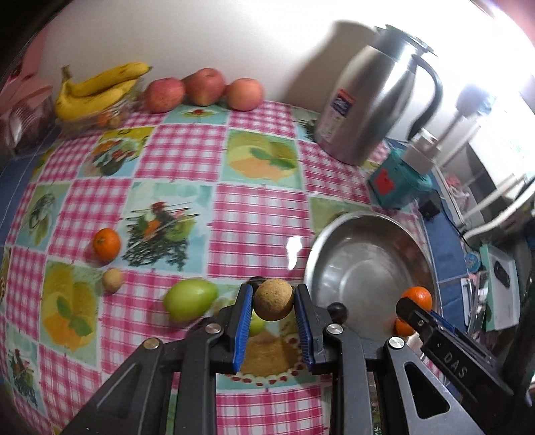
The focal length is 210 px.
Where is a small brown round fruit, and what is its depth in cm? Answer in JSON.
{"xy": [274, 296], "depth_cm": 11.2}
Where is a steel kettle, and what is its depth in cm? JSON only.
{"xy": [370, 95], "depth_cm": 22.6}
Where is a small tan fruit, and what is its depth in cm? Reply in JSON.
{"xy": [112, 278], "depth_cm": 16.0}
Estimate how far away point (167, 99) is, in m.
0.27
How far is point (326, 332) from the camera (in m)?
0.07
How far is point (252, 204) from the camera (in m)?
0.26
